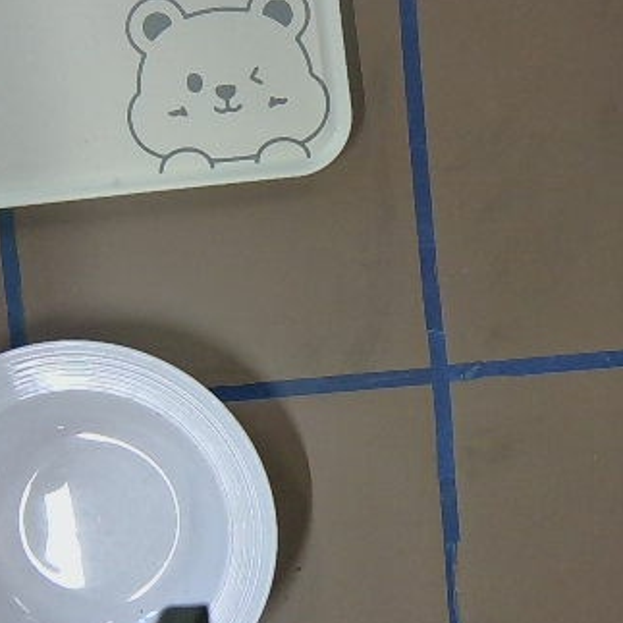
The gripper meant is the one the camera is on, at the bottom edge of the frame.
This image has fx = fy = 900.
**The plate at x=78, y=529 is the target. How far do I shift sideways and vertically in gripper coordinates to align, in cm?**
Move 21.1 cm left and 12.0 cm down.

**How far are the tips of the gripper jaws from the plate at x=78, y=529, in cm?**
I'd put it at 43.4 cm.

